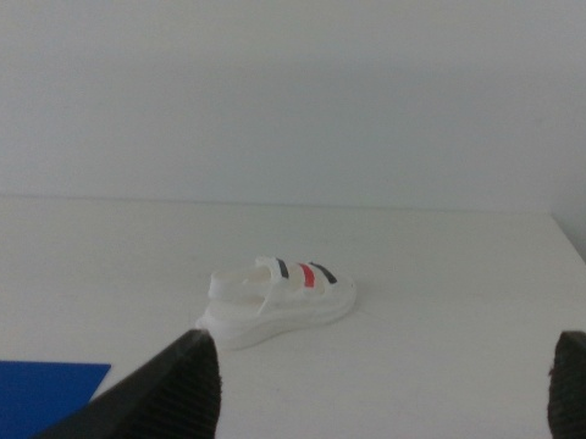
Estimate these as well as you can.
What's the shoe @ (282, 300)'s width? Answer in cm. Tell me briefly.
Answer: Somewhere near 6.3 centimeters.
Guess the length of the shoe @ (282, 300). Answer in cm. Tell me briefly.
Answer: Somewhere around 11.8 centimeters.
